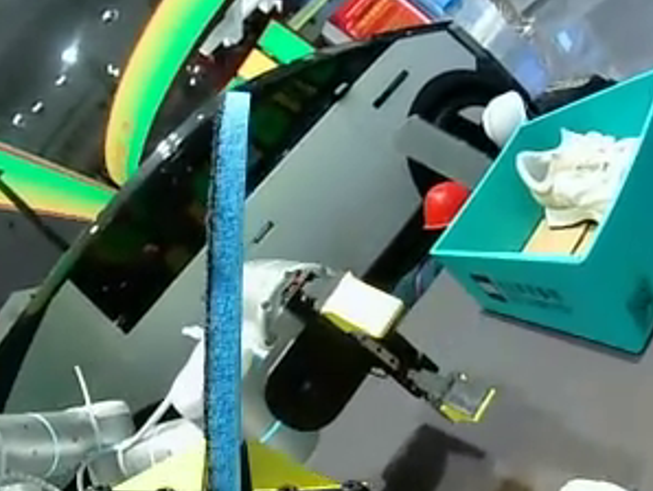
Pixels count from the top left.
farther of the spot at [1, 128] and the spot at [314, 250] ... spot at [1, 128]
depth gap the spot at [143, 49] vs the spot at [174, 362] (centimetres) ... 347
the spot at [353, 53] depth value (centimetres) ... 272
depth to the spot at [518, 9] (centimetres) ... 540
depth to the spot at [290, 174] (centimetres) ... 262
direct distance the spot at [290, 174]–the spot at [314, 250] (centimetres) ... 46
